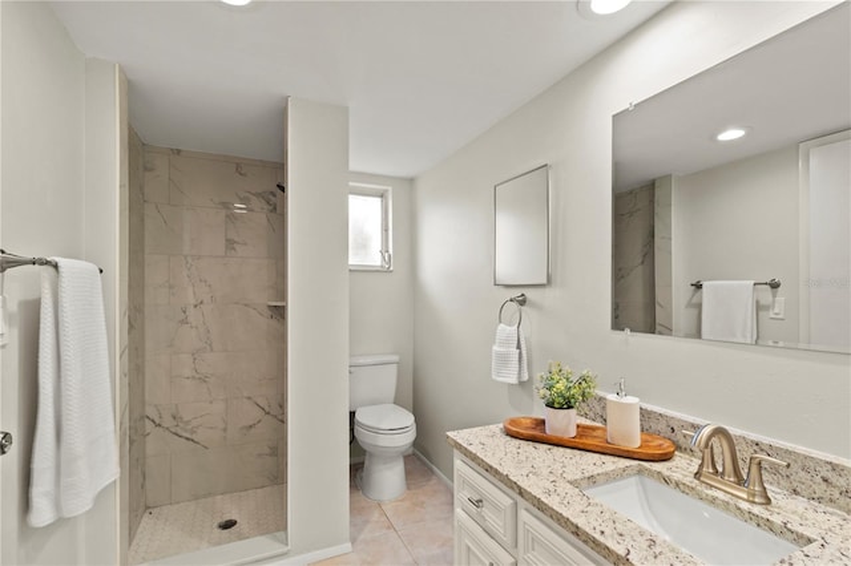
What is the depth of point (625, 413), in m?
1.270
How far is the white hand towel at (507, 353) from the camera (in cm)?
193.1
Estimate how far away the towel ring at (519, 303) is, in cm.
201.8
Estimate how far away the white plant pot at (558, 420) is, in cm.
135.5
